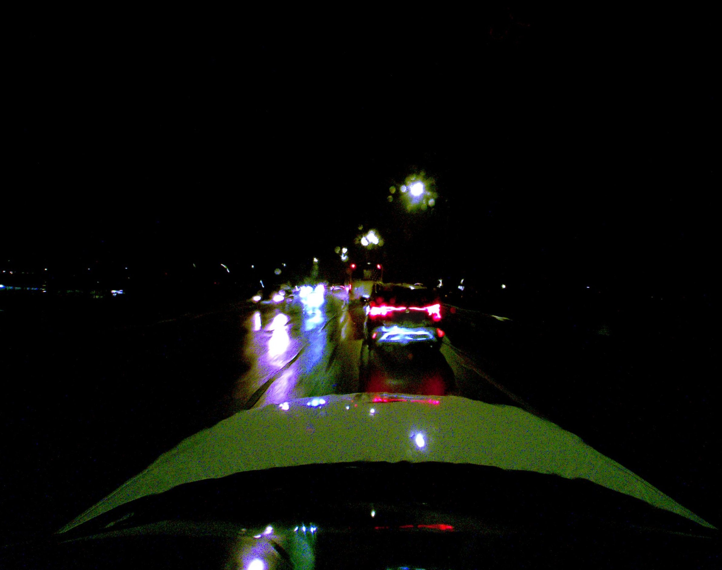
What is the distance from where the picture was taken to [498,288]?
20.7m

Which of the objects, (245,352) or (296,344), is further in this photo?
(296,344)

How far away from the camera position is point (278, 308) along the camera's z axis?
1857 centimetres

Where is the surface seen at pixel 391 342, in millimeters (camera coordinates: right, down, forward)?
(596, 1101, 5694)

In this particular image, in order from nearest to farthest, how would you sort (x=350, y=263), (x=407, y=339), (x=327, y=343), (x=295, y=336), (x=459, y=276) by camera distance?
1. (x=407, y=339)
2. (x=327, y=343)
3. (x=295, y=336)
4. (x=350, y=263)
5. (x=459, y=276)

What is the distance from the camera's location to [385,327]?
19.2ft

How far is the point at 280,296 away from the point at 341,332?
10.6 metres

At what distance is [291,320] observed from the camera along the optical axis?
1239cm

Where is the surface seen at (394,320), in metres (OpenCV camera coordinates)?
(0.68, 0.70, 5.83)

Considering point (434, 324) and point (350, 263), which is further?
point (350, 263)

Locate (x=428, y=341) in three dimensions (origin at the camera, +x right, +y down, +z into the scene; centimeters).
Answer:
(136, 112, 582)

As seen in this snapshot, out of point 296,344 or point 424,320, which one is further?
point 296,344

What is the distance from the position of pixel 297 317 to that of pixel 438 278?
8919mm

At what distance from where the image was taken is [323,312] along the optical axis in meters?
15.5

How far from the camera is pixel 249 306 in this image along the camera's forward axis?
19.7 meters

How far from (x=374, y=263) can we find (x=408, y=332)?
1552cm

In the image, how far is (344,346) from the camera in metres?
7.42

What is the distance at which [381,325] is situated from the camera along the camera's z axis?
5884mm

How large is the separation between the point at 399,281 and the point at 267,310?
14035mm

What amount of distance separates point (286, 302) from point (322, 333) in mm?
10786

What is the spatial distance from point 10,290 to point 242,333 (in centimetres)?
800

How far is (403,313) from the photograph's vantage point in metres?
5.86

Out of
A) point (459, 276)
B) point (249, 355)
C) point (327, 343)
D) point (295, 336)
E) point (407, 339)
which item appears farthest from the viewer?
point (459, 276)
